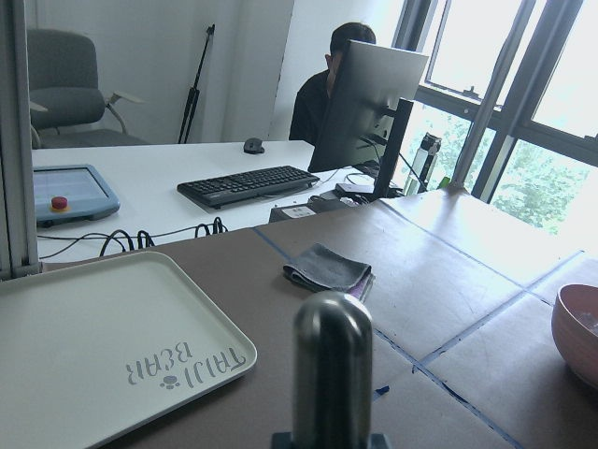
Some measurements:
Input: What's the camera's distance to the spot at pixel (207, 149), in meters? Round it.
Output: 1.48
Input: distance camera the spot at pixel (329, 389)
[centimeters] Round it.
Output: 12
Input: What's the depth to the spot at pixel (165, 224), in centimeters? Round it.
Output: 97
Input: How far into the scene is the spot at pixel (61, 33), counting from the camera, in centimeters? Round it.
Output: 205
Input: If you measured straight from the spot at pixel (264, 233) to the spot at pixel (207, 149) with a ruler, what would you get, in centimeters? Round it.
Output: 75
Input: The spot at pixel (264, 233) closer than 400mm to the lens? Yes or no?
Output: no
